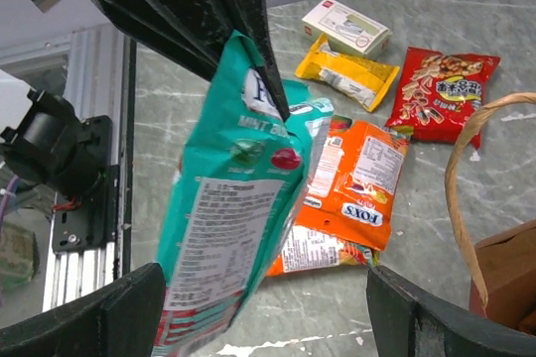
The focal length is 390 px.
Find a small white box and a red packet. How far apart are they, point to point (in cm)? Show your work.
Small white box: pixel (345, 27), depth ≈ 52.2 cm
Red packet: pixel (449, 83), depth ≈ 47.5 cm
Offset in the image plane ≈ 15.1 cm
Depth offset = 52.2 - 47.5 = 4.7 cm
Straight-line distance = √(offset in the image plane² + depth offset²) = √(15.1² + 4.7²) = 15.8 cm
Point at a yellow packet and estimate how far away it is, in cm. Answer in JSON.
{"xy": [345, 73], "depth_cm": 50.6}
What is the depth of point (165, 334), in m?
0.174
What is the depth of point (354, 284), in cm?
43.0
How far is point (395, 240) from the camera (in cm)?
44.2
